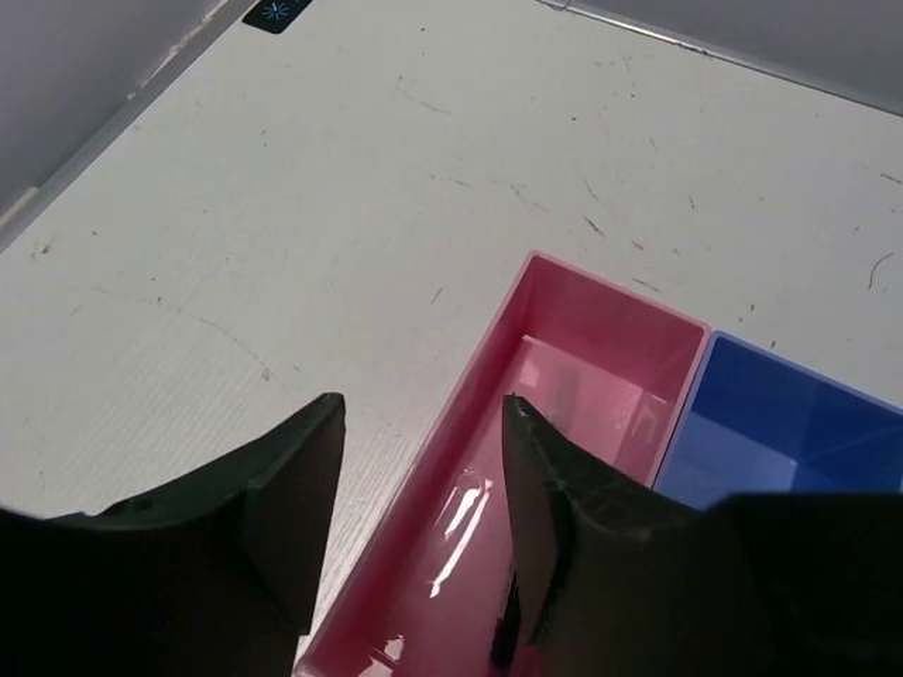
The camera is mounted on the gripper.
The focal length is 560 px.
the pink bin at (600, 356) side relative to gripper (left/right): right
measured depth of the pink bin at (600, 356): 10 in
